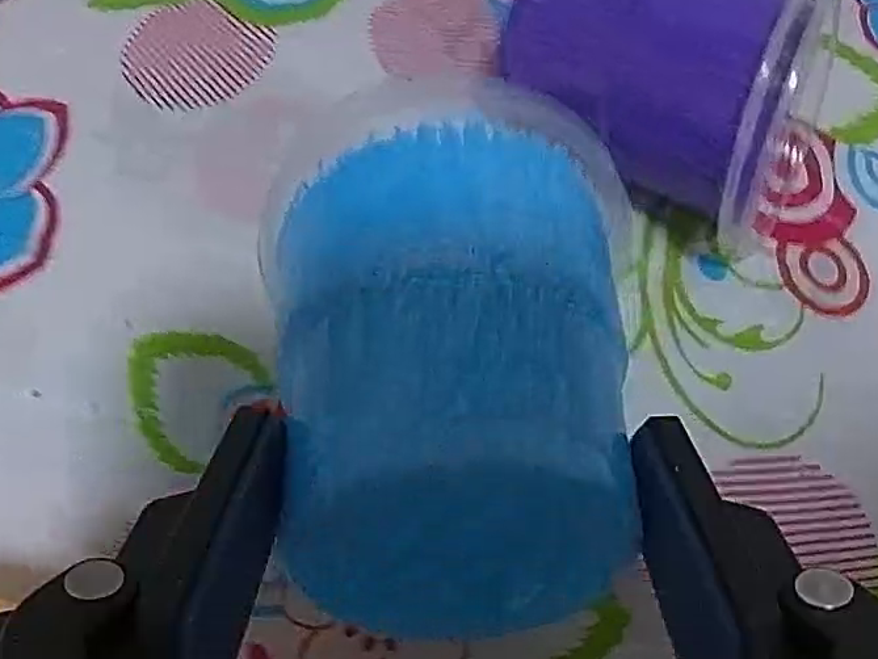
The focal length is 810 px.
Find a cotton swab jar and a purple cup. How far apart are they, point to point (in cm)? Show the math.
Cotton swab jar: pixel (444, 233), depth ≈ 12.5 cm
Purple cup: pixel (700, 74), depth ≈ 17.7 cm
Difference across the image ≈ 6.8 cm
Depth difference = 17.7 − 12.5 = 5.2 cm
Distance = √(difference across the image² + depth difference²) = √(6.8² + 5.2²) = 8.6 cm
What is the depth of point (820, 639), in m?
0.068
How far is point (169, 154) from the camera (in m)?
0.232
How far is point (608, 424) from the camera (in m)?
0.111
